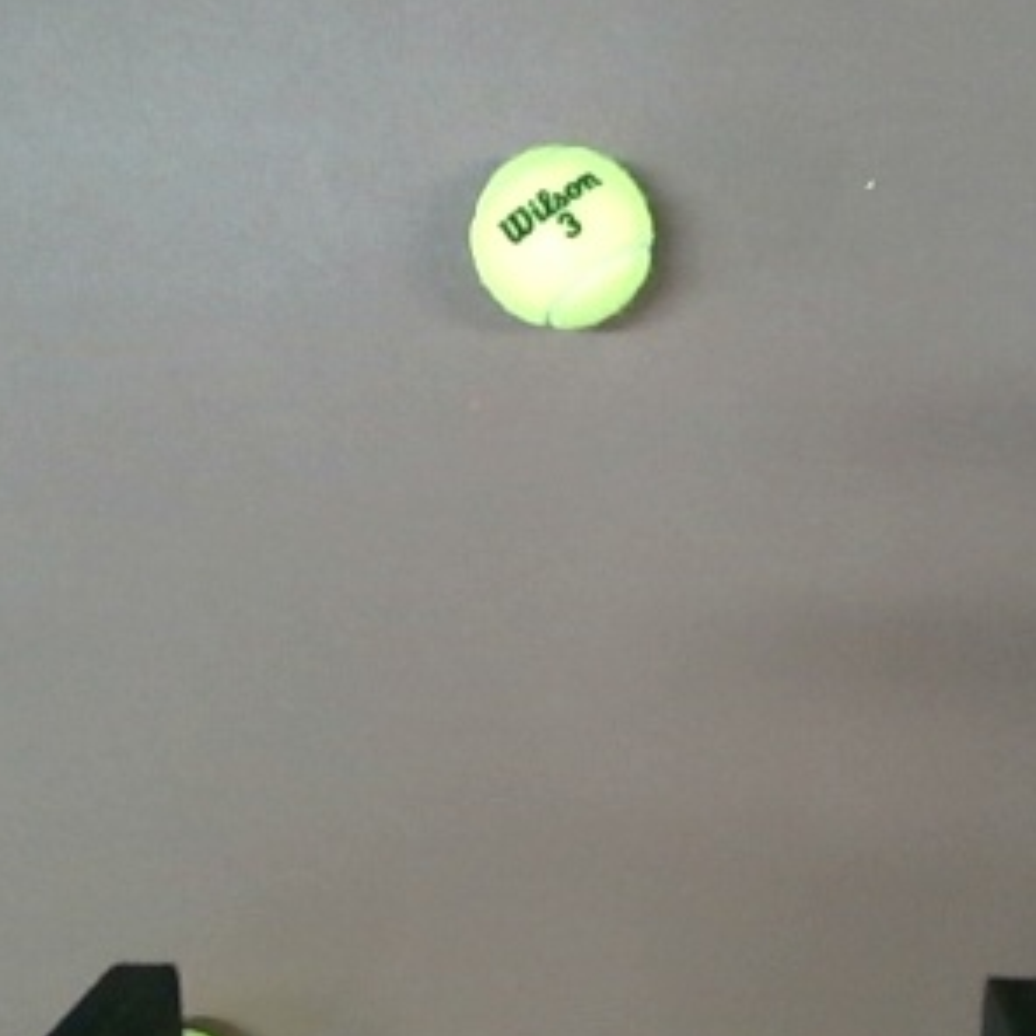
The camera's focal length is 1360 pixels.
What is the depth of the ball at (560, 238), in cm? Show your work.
True size ≈ 6.5 cm
Edges: (550, 327), (572, 150)
Size in the image = √((572 − 550)² + (327 − 150)²) = 178 px
Depth = focal length × true size / size in the image = 1360 × 6.5 / 178 = 49.7 cm
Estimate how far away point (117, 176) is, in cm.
55.3
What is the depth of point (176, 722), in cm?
59.9
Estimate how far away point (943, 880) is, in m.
0.60
